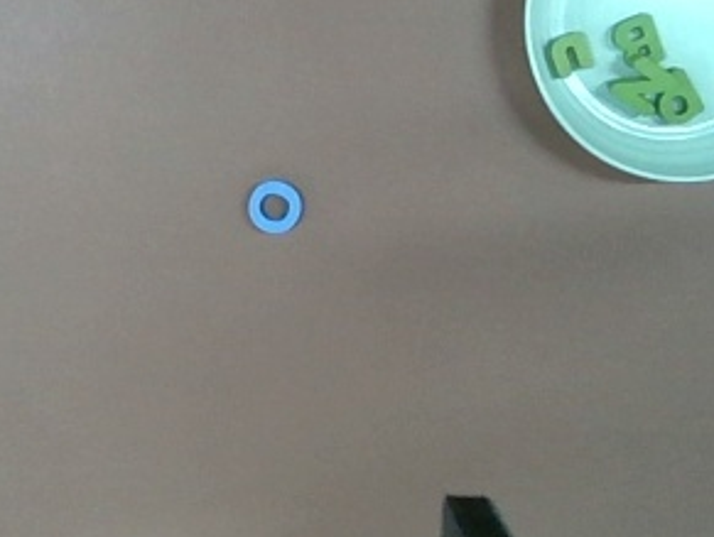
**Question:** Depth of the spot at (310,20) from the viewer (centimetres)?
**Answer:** 57.1

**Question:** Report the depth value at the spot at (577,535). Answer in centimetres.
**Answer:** 66.7

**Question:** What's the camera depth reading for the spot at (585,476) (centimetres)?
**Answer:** 65.9

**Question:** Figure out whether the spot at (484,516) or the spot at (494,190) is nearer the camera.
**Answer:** spot at (484,516)

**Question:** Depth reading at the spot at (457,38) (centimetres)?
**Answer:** 58.4

